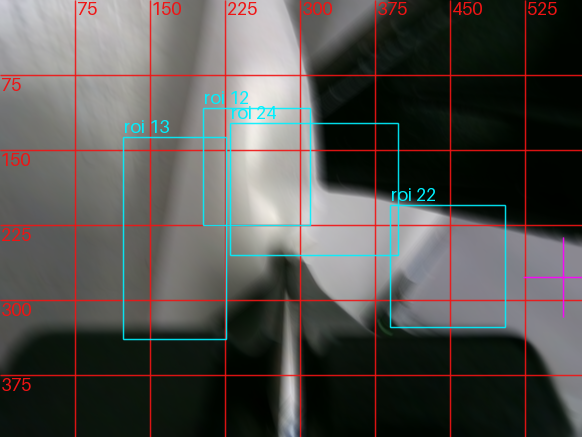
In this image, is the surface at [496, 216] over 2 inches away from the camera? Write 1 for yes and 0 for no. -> 1
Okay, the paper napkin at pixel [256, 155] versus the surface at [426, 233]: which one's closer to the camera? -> The paper napkin at pixel [256, 155], it seems.
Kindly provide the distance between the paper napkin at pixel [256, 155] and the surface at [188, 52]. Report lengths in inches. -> Best guess: 1.3 inches.
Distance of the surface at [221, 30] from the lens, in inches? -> Estimated at 3.1 inches.
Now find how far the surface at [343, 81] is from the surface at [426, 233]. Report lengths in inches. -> Around 17.5 inches.
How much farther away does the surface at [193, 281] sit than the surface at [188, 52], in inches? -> Estimated 1.4 inches.
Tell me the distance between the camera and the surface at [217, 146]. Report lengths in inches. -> It's about 3.7 inches away.
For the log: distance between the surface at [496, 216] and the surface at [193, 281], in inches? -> Straight line: 3.5 inches.
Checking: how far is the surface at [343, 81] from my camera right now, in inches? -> 3.3 inches, roughly.
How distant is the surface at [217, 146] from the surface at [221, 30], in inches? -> Best guess: 1.1 inches.
